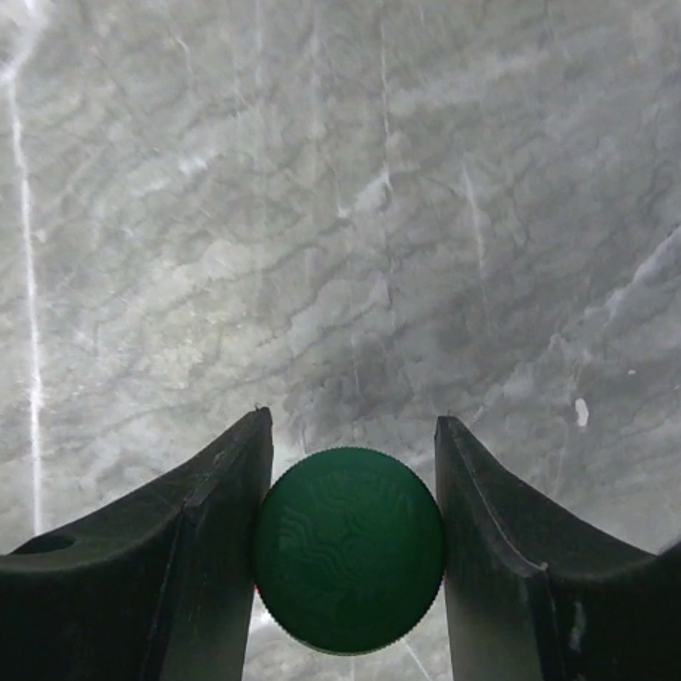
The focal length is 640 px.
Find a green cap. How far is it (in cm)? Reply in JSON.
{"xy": [350, 526], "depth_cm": 11.6}
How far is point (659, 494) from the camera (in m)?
0.183
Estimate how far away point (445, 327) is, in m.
0.176
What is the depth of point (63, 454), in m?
0.182
